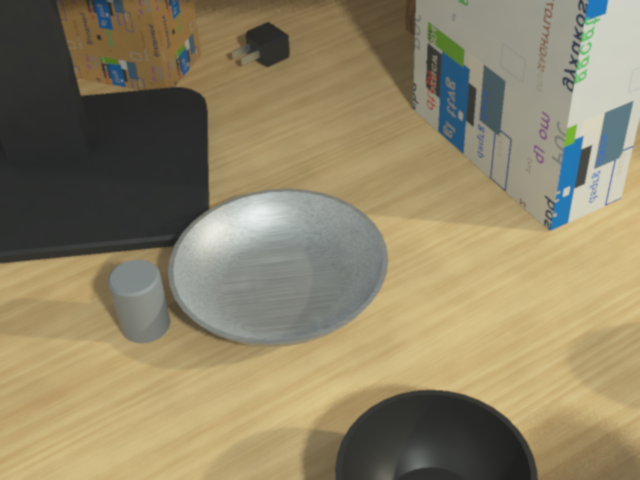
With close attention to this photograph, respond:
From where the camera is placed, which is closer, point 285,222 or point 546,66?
point 546,66

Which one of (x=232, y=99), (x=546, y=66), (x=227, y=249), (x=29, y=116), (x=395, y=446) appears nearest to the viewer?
(x=395, y=446)

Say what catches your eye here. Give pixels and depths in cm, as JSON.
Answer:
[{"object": "charger", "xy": [264, 45], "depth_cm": 73.9}, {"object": "cylinder", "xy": [139, 301], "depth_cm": 52.6}]

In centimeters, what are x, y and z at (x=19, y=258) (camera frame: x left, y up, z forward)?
(18.9, -1.2, 60.0)

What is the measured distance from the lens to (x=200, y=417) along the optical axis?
0.511 m

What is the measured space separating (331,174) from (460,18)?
0.443 feet

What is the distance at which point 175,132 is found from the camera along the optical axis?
0.680 meters

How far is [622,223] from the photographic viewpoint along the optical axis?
1.987 ft

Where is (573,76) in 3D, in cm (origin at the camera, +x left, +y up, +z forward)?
(-13.9, 9.0, 52.4)

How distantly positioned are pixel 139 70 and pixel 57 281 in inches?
8.09

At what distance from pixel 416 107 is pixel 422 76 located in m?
0.031

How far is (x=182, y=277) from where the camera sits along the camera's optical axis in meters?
0.560

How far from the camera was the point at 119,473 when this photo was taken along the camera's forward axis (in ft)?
1.600

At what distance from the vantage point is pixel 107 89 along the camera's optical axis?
29.21 inches

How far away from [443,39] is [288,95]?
144 millimetres

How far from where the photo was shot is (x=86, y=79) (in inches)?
29.57

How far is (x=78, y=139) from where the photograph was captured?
653 millimetres

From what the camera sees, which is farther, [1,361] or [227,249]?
[227,249]
